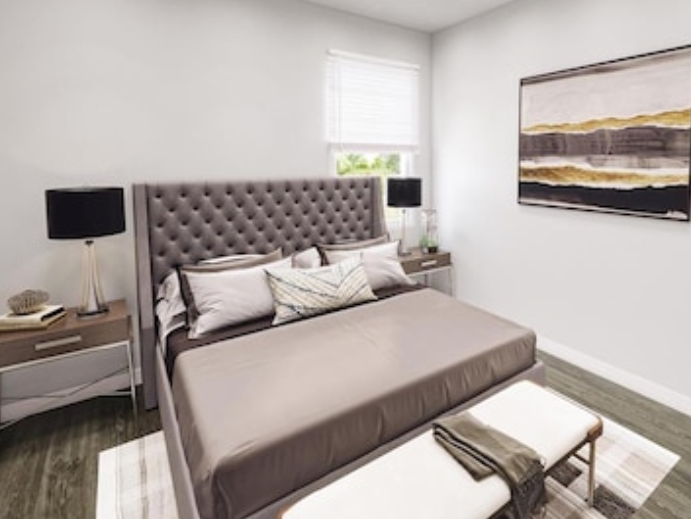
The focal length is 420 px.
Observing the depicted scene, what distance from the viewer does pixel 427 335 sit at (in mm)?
2316

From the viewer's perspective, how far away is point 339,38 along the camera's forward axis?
11.5 feet

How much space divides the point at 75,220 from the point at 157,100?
1.04 m

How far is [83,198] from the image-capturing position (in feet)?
7.80

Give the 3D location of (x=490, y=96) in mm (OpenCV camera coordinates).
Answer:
(1298, -1469, 3535)

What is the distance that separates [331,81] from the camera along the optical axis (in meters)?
3.56

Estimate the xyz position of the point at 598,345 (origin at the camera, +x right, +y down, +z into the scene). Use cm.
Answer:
(186, 60, 310)

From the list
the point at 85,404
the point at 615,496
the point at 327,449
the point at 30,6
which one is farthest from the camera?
the point at 85,404

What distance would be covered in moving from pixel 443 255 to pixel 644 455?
209cm

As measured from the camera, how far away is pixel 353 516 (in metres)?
1.44

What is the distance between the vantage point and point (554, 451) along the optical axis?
1742 mm

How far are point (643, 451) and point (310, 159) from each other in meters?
2.96

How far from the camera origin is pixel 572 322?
3.25m

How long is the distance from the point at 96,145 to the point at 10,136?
432 millimetres

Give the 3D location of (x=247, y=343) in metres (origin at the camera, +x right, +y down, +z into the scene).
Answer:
(-0.50, 0.41, 2.29)

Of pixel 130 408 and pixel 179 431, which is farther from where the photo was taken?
pixel 130 408

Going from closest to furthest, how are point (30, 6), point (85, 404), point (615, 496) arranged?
point (615, 496), point (30, 6), point (85, 404)

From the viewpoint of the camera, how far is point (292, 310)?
8.52 feet

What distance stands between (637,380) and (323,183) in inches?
107

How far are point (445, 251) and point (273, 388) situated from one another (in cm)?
283

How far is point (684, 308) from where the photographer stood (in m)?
2.57

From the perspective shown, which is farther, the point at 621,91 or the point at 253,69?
the point at 253,69

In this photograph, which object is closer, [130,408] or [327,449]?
[327,449]
